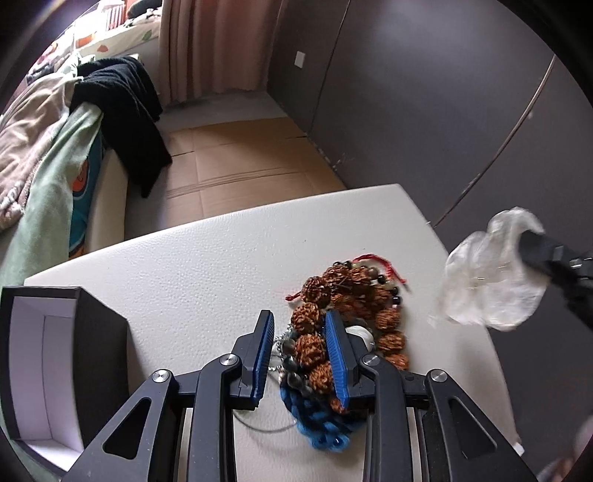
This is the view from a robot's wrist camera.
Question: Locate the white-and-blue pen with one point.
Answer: I can't find the white-and-blue pen in this picture.

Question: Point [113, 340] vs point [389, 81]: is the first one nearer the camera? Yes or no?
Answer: Yes.

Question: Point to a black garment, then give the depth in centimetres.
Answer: [126, 118], 44 centimeters

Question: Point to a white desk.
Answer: [208, 267]

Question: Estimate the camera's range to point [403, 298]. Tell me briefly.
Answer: Somewhere near 17 centimeters.

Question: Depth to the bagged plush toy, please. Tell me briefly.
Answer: I can't see the bagged plush toy here.

